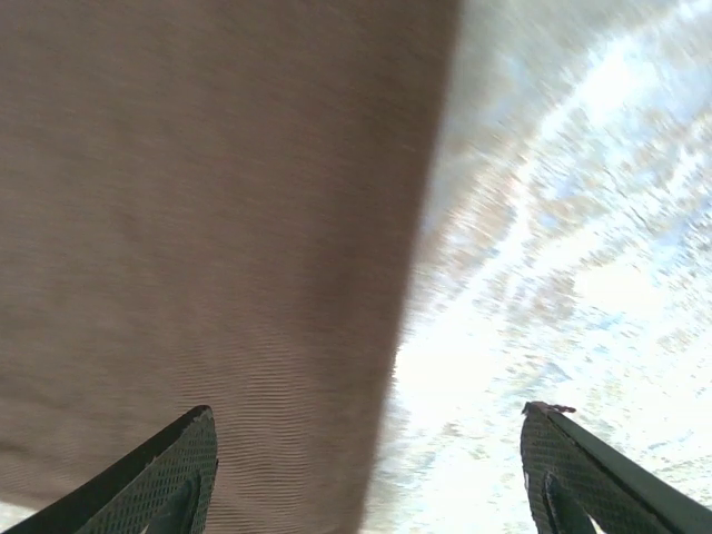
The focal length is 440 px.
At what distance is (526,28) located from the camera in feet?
0.34

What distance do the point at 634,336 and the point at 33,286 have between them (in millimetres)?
223

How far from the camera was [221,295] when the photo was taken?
0.515 ft

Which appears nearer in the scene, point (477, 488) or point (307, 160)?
point (307, 160)

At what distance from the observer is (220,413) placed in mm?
179

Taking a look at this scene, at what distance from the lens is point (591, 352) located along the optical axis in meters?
0.13

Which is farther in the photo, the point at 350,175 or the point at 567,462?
the point at 350,175

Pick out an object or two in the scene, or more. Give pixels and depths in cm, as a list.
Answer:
- bare marbled table (556, 223): 11.9 cm
- pants (199, 223): 14.9 cm

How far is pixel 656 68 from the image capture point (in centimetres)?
10.1

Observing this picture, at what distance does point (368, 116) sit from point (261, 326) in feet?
0.27

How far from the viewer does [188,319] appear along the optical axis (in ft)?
0.54

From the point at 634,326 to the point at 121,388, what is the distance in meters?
0.20

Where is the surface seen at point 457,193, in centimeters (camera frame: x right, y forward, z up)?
(2.7, 12.3, 2.1)

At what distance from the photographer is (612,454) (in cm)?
6.8

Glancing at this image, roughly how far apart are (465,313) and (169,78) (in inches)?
4.56

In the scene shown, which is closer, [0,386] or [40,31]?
[40,31]

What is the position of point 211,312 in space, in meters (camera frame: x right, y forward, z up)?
(-0.055, 0.161, -0.016)

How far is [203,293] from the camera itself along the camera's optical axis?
15.9cm
